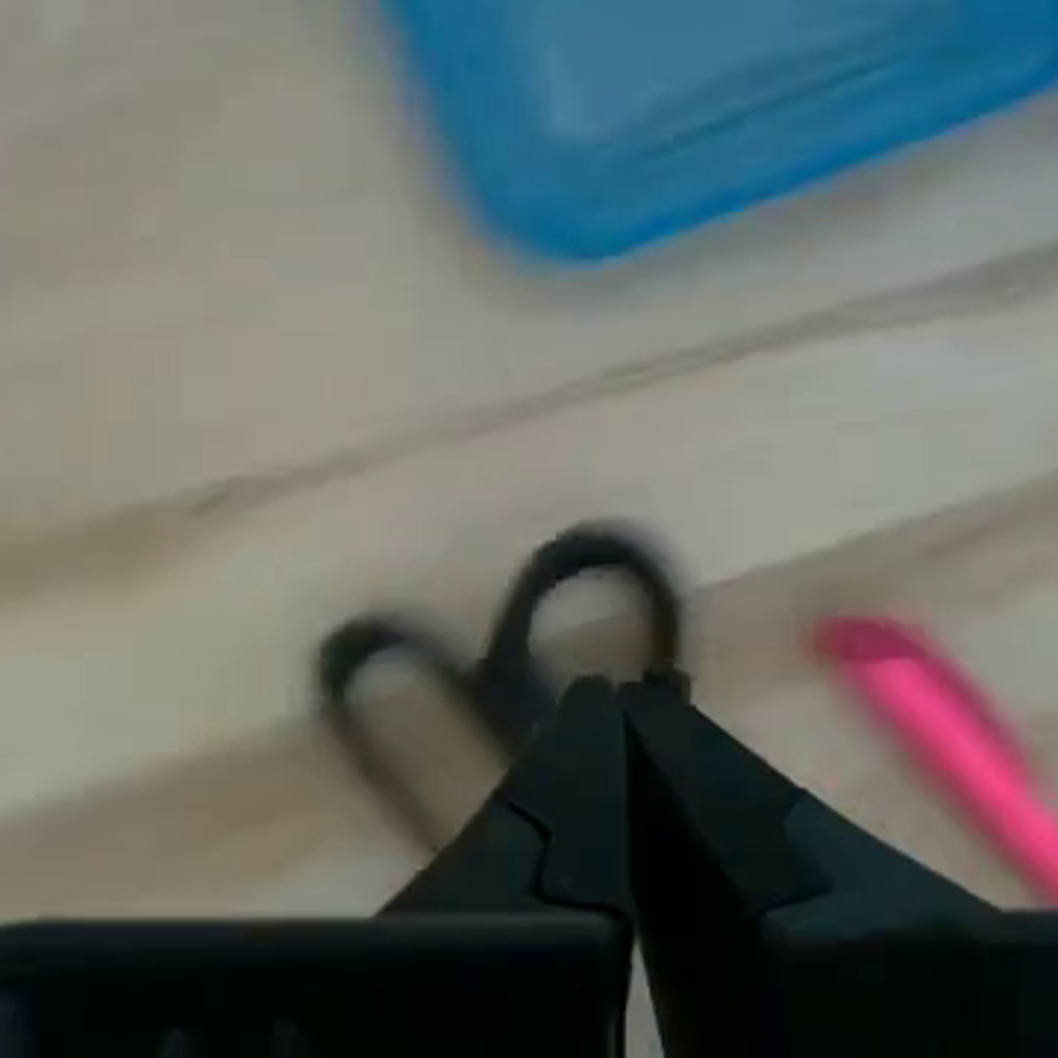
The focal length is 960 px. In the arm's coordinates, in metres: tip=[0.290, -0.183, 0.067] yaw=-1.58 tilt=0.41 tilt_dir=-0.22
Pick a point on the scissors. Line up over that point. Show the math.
Scissors: at (506, 653)
Spot straight below the gripper: (538, 659)
Offset right in the picture ≈ -0.006 m
Offset up in the picture ≈ 0.002 m
Picture right, in the arm's axes = (cos(yaw), sin(yaw)) = (cos(-1.58), sin(-1.58)) = (-0.009, -1.000)
Picture up, in the arm's axes = (-sin(yaw), cos(yaw)) = (1.000, -0.009)
Move = offset right * picture right + offset up * picture up = -0.006 * (-0.009, -1.000) + 0.002 * (1.000, -0.009) = (0.002, 0.006) m
New position = tip + move = (0.290, -0.183) + (0.002, 0.006) = (0.292, -0.177) m
Distance to move = sqrt(0.002^2 + 0.006^2) = 0.006 m
Lined up to begin with (within 0.02 m)? 0.006 < 0.02, so yes
